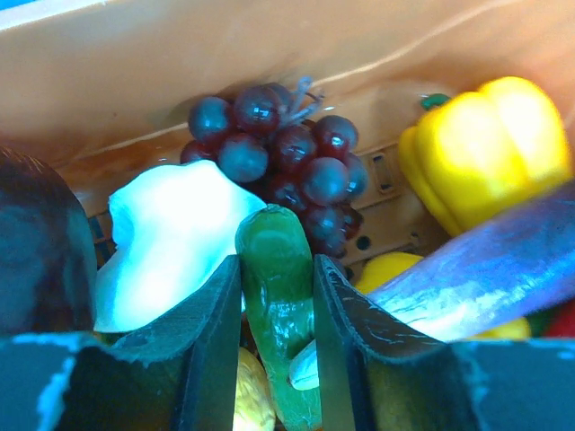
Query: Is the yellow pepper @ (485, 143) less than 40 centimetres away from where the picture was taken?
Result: yes
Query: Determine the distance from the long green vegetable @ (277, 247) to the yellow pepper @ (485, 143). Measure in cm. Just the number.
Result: 11.9
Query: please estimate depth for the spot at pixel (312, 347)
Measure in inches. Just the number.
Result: 5.4
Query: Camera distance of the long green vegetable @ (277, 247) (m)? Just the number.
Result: 0.134
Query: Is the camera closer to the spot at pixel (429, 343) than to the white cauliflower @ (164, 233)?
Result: yes
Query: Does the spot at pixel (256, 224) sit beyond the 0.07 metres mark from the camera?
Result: yes
